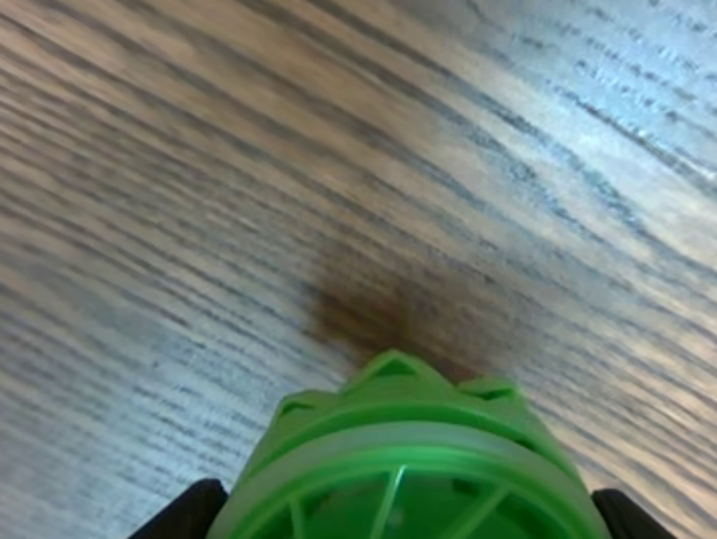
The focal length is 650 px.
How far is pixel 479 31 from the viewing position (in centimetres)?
10.8

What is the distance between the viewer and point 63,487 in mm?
138

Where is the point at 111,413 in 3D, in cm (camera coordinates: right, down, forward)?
(-4.8, 2.8, 13.2)

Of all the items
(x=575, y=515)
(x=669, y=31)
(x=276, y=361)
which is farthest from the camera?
(x=276, y=361)

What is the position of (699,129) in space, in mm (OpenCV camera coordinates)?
(60, -24, 110)

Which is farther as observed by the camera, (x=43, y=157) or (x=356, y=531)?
(x=43, y=157)

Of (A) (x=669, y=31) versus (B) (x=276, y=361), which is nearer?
(A) (x=669, y=31)

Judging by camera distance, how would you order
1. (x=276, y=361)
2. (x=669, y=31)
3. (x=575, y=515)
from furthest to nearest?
(x=276, y=361) → (x=669, y=31) → (x=575, y=515)

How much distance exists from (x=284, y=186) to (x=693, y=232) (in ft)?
0.24

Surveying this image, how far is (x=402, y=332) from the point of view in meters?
0.12

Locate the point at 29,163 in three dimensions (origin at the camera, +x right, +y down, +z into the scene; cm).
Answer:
(-5.8, -1.8, 12.0)

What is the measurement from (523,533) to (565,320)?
0.06m

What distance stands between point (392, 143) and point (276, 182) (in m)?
0.02

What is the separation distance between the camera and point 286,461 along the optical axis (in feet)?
0.24

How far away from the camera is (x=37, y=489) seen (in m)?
0.14

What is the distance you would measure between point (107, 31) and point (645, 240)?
0.10m

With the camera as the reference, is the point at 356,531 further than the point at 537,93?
No

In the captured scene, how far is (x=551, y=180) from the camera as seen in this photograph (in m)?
0.11

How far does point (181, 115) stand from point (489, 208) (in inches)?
2.20

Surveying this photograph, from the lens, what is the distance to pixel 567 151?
0.11 m

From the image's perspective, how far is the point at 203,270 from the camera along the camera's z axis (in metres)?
0.12

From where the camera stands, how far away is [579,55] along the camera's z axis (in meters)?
0.11
